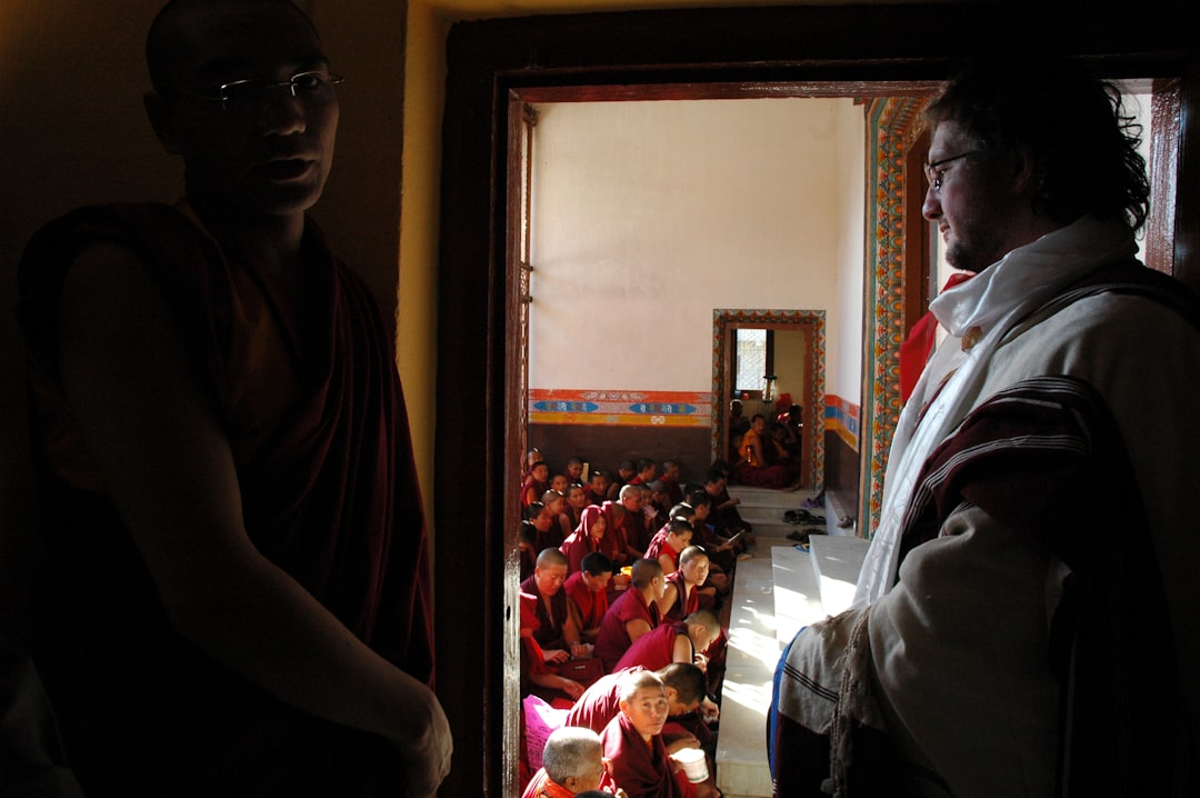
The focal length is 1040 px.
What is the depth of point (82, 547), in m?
0.81
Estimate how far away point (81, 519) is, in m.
0.81
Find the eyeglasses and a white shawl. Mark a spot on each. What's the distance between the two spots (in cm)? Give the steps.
Eyeglasses: at (263, 90), depth ≈ 85.7 cm
White shawl: at (970, 371), depth ≈ 107.8 cm
Offset in the image plane ≈ 70.1 cm
Depth offset = 107.8 - 85.7 = 22.1 cm
Distance = √(offset in the image plane² + depth offset²) = √(70.1² + 22.1²) = 73.5 cm
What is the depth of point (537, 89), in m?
1.29
